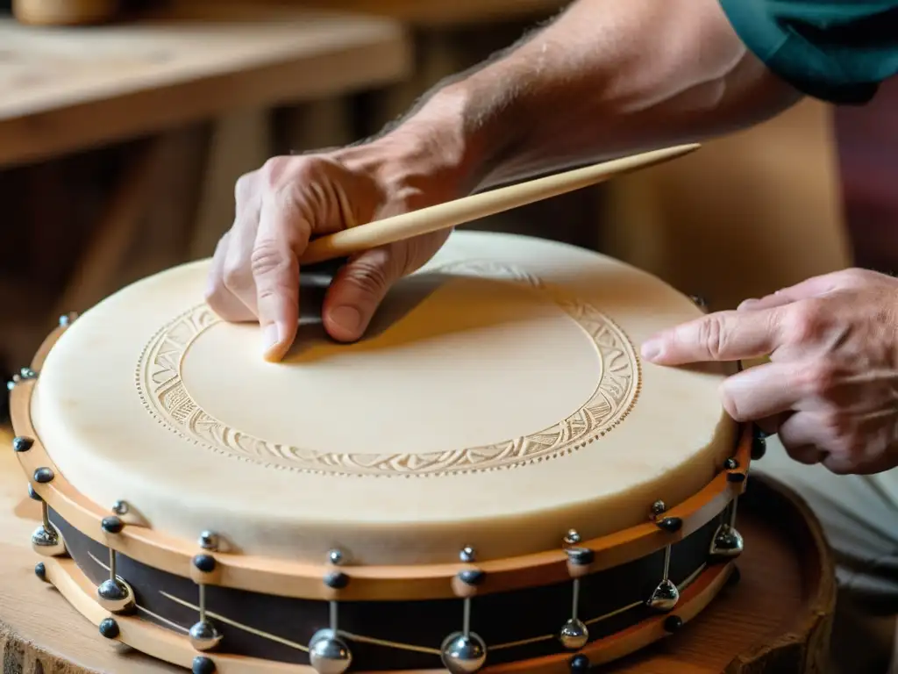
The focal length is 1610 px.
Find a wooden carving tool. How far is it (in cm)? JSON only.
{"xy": [480, 206], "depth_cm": 94.0}
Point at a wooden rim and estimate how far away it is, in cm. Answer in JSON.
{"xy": [360, 577], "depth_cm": 77.8}
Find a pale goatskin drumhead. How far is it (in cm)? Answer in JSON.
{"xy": [393, 410], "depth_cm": 86.7}
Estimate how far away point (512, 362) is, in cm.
91.8
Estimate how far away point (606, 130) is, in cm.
115.4
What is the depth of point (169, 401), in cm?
87.4
